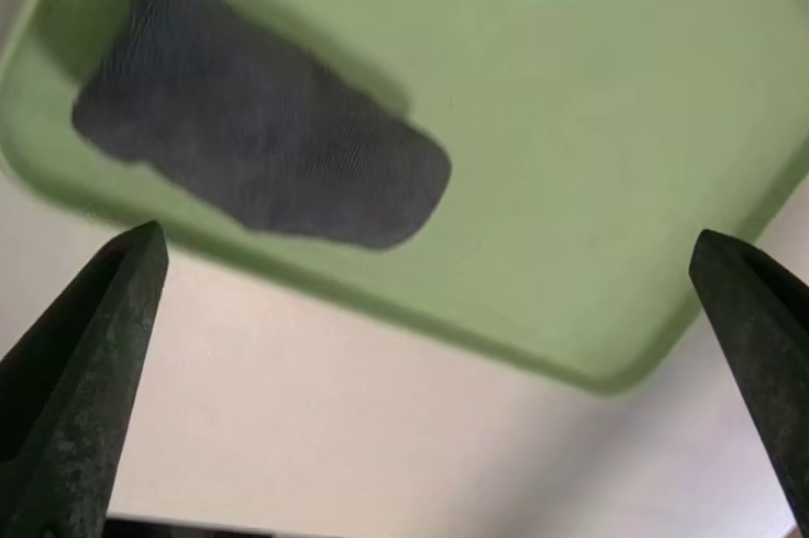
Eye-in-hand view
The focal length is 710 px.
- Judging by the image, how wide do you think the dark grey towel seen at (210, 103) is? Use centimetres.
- It's about 5.8 centimetres across.
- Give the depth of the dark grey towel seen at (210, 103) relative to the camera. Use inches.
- About 8.0 inches.
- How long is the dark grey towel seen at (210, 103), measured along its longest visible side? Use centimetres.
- Best guess, 11.8 centimetres.
